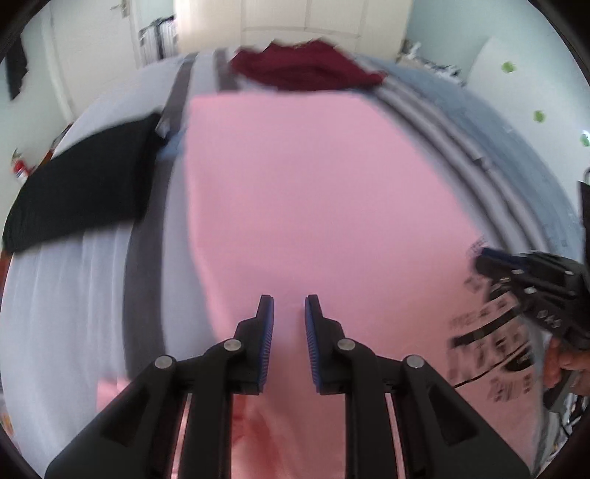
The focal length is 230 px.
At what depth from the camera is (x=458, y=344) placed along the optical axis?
5.15 inches

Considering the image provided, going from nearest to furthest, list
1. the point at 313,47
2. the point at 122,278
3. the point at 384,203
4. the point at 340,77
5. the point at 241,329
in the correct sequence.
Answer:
the point at 241,329
the point at 122,278
the point at 384,203
the point at 340,77
the point at 313,47

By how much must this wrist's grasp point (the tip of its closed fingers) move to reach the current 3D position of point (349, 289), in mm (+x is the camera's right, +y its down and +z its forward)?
(41, 0, 22)

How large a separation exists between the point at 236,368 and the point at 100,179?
0.727ft

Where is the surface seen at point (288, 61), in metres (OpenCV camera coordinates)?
(-0.005, -0.359, 0.351)

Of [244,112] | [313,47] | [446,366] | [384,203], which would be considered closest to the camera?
[446,366]

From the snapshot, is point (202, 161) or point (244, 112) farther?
point (244, 112)

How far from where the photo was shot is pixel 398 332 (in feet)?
0.45

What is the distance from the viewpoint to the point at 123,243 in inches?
6.37

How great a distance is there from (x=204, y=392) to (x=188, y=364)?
2.0 cm

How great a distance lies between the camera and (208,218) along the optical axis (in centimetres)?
17.5

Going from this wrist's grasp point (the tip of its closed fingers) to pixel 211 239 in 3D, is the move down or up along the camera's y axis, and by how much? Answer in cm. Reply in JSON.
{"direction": "up", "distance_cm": 3.5}

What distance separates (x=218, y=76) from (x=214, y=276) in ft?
1.56

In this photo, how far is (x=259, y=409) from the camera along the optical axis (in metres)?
0.11

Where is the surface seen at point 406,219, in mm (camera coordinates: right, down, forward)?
(109, -20, 193)

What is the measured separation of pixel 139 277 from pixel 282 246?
4.69 inches

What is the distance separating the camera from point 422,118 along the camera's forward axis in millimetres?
355

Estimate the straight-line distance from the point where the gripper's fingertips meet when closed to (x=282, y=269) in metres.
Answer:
0.03

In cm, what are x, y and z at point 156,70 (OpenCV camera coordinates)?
(-42.7, -53.7, 46.9)

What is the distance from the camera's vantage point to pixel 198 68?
441mm

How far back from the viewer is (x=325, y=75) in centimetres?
33.5

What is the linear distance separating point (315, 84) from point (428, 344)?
41.3 cm

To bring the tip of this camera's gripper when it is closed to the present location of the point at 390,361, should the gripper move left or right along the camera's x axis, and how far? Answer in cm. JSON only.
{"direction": "right", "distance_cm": 3.8}

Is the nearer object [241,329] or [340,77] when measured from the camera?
[241,329]

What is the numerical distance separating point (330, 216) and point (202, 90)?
1.230 ft

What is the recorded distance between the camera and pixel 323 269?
0.16m

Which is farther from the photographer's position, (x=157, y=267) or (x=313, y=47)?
(x=313, y=47)
